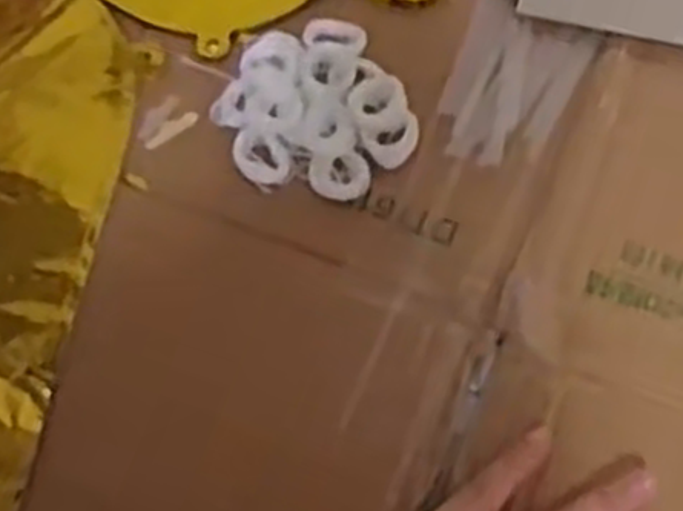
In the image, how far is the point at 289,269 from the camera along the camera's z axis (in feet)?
1.661

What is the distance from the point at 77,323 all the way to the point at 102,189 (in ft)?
0.212

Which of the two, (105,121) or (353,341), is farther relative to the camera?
(105,121)

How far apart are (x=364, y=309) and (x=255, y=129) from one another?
0.324 feet

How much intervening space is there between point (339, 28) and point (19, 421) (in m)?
0.228

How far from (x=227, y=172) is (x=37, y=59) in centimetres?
11.7

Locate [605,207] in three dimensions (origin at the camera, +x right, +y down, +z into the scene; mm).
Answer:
(115, -21, 514)

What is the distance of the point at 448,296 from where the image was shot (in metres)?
0.497

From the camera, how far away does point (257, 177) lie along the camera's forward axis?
1.714ft

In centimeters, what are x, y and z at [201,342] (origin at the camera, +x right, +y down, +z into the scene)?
(-5.8, 3.6, 49.0)

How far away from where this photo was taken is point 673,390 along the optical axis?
18.78 inches

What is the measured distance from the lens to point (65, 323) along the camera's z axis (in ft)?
1.626

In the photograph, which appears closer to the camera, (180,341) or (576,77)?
(180,341)

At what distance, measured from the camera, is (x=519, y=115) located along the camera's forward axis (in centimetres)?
53.4

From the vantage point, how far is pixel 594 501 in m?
0.438

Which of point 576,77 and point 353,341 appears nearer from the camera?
point 353,341

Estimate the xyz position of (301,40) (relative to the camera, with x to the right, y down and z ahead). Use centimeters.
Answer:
(-1.9, -10.1, 54.9)

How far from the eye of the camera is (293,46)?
1.797 feet

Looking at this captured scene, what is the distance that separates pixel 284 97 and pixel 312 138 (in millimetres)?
25

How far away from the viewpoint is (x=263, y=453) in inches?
18.65

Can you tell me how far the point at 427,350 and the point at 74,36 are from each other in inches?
9.16
